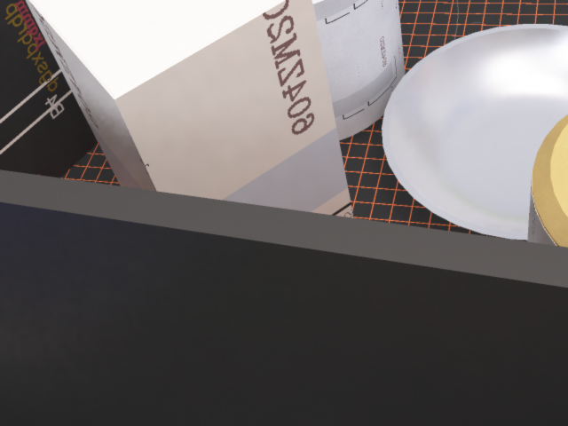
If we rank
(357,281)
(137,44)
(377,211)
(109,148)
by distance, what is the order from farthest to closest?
(377,211) > (109,148) > (137,44) > (357,281)

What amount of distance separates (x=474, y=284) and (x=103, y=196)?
0.223 ft

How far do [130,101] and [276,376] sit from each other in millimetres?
93

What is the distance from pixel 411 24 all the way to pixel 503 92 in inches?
2.83

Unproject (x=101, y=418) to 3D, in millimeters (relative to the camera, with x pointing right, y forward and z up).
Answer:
(-52, 245, -59)

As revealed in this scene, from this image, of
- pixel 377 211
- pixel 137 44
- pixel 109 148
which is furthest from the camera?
pixel 377 211

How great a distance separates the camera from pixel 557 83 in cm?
37.3

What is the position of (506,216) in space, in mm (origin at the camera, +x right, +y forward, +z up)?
(88, 338, -2)

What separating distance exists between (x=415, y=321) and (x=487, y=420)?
0.118ft

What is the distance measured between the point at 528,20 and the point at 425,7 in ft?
0.170

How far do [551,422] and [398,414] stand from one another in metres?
0.032

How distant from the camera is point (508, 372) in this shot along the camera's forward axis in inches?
5.99

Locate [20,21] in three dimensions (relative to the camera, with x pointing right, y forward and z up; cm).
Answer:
(-10.8, 35.0, 7.8)

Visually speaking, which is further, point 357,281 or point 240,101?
point 240,101

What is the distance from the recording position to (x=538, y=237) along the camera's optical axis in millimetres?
205

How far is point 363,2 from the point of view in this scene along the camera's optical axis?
332 millimetres

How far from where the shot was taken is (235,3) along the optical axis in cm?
24.7

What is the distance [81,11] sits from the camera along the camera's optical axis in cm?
25.9

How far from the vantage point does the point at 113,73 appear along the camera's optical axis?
0.238 meters

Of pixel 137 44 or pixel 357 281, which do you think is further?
pixel 137 44

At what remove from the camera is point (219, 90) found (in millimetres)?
252

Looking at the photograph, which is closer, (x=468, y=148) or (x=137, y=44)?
(x=137, y=44)

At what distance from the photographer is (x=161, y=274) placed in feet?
0.535
